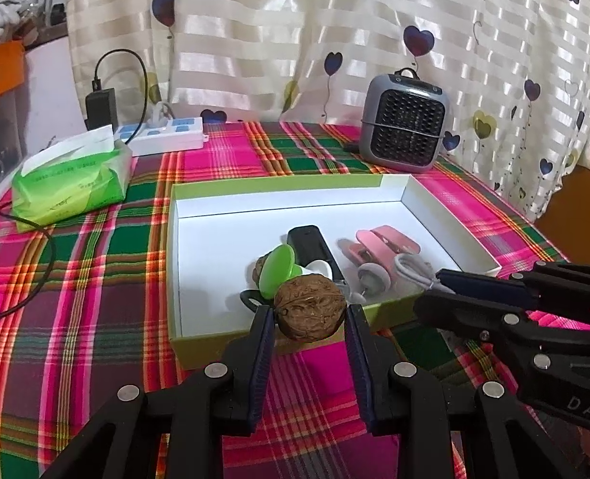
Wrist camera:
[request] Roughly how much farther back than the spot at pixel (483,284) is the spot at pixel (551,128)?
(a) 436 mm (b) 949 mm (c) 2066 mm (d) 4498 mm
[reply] (a) 436 mm
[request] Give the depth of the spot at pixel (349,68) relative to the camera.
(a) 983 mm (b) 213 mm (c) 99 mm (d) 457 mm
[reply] (d) 457 mm
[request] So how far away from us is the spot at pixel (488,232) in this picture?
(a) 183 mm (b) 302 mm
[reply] (b) 302 mm
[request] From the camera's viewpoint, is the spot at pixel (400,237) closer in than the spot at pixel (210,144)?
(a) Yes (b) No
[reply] (a) Yes
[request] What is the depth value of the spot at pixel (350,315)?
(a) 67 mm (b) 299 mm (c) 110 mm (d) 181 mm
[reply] (c) 110 mm
